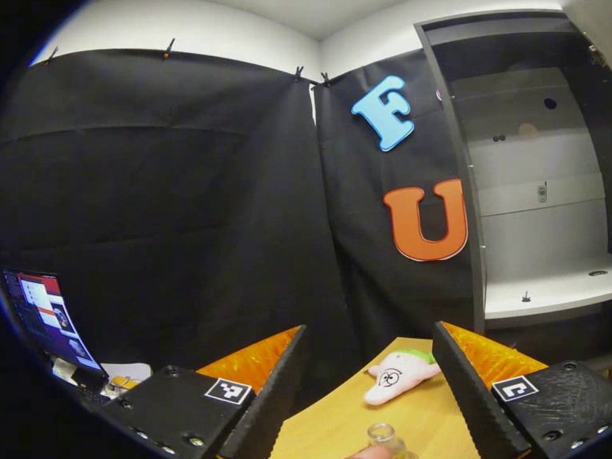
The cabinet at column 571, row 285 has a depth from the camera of 257 mm.
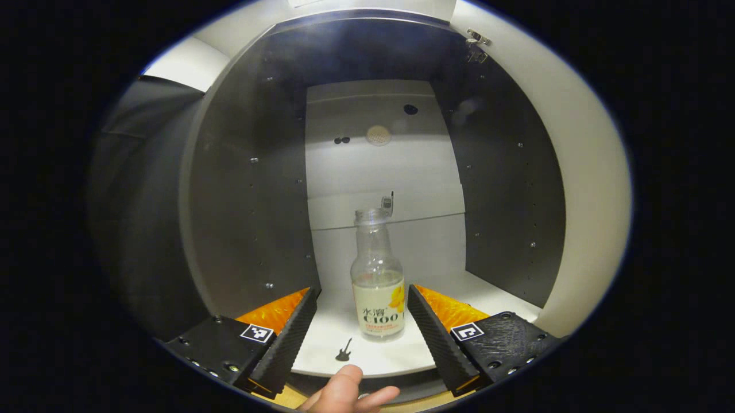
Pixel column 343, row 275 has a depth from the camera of 384 mm.
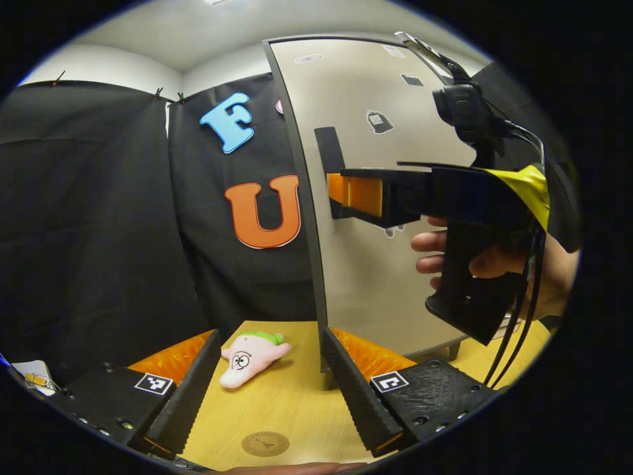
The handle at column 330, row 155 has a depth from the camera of 289 mm.
